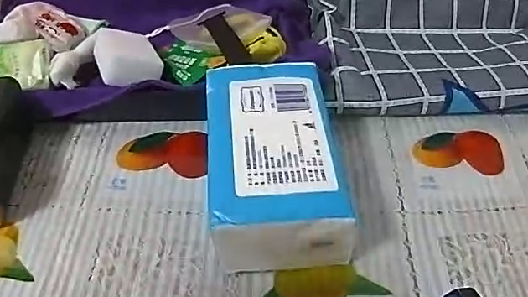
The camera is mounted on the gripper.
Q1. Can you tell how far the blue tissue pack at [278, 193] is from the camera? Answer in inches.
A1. about 12.3 inches

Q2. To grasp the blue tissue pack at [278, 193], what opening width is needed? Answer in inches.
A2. about 3.4 inches

